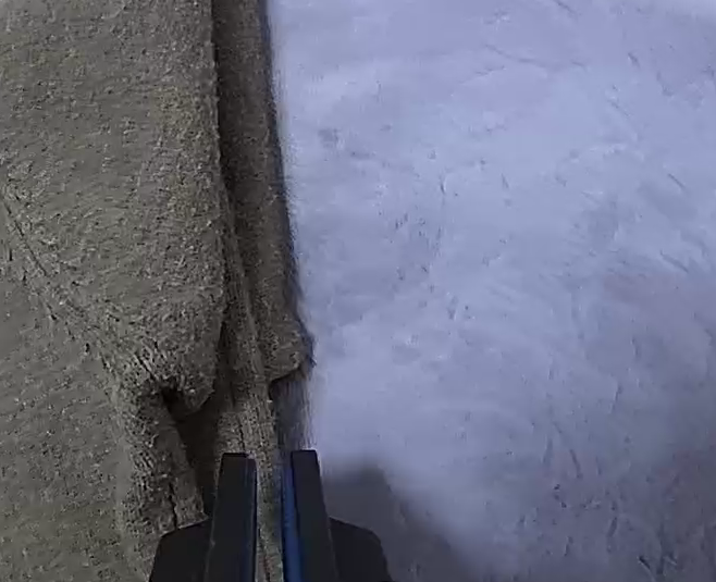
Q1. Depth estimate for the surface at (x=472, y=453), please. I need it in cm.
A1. 12.4 cm

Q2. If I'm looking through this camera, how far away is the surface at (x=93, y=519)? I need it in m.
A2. 0.129 m

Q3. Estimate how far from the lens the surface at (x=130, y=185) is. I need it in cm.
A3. 14.0 cm

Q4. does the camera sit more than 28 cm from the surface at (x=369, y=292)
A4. nope

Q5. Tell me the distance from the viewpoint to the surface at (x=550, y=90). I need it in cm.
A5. 12.9 cm

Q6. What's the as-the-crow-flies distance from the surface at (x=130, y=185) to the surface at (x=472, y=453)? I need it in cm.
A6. 9.1 cm

